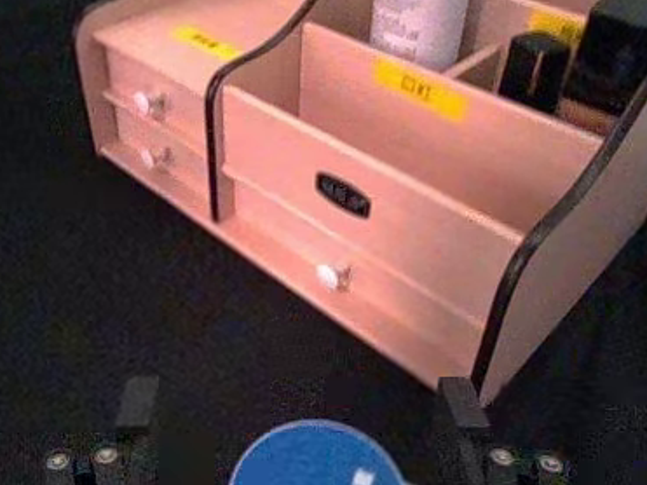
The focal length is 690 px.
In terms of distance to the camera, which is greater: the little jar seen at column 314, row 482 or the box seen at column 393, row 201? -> the box
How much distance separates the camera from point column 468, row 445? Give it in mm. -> 149 millimetres
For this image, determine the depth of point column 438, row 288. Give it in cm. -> 28.8 centimetres
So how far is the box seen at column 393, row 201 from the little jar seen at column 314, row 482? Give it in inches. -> 4.5 inches
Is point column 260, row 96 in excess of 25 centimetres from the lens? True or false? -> true
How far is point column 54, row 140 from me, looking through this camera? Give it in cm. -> 43.7 centimetres
